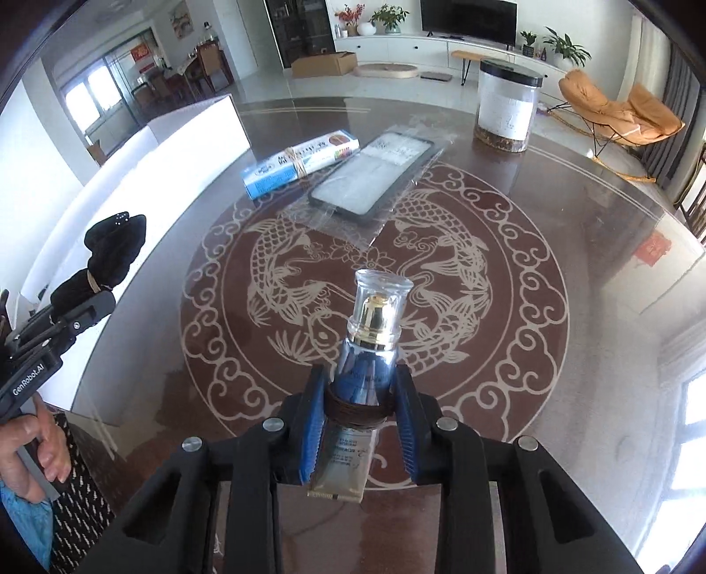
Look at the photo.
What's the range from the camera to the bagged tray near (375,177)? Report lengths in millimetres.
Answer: Around 258 mm.
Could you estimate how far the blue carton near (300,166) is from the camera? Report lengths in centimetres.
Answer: It's 27.8 cm away.
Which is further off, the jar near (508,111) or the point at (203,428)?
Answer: That would be the jar near (508,111).
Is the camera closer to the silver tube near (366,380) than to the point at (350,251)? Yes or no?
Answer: Yes
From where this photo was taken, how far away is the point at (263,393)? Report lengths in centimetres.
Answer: Close to 17.7 cm.
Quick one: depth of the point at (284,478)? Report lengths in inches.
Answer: About 2.5 in from the camera.
